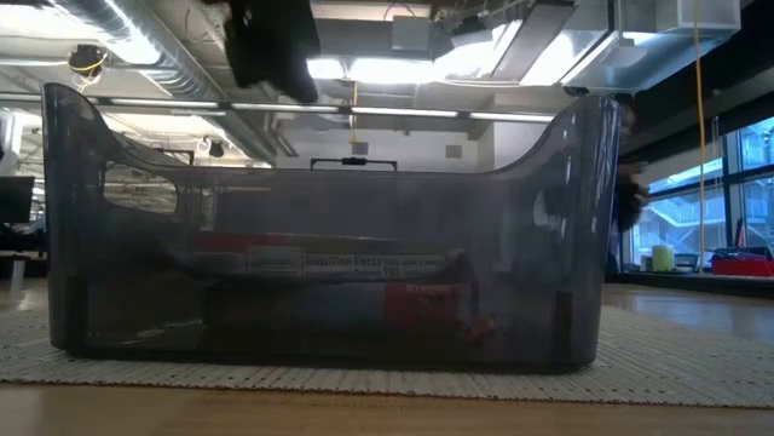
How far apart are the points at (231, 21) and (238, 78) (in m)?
0.044
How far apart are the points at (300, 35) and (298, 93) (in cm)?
4.5
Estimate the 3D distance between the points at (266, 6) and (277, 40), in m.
0.063
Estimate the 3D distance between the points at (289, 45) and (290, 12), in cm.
1.6
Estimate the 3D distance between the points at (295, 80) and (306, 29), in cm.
4.7
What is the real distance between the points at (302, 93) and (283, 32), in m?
0.047
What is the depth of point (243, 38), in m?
0.257
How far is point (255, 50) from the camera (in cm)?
25.4
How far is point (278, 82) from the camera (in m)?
0.247
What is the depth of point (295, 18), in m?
0.202
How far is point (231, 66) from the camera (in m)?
0.289
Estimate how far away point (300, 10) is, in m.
0.203
